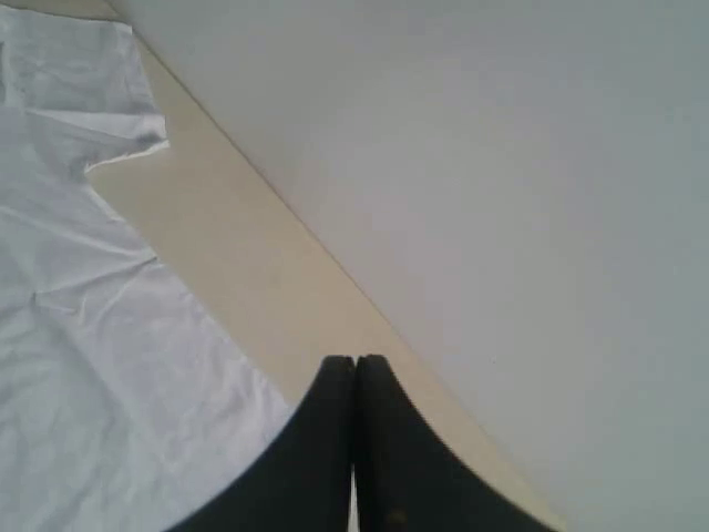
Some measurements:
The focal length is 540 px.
By my estimate, the shirt at pixel column 78, row 333 is 43.5 cm from the camera.
By my estimate, the point at column 573, row 433 is 56.2 cm from the camera.
By my estimate, the point at column 494, row 502 is 6.7 cm from the camera.
By my estimate, the point at column 70, row 24 is 58.1 cm from the camera.
By my estimate, the point at column 677, row 225 is 39.5 cm from the camera.
By my estimate, the point at column 31, row 497 is 36.8 cm from the camera.
Subtracting the depth of the point at column 657, row 288 from that of the point at column 408, row 277 gives 15.1 cm.
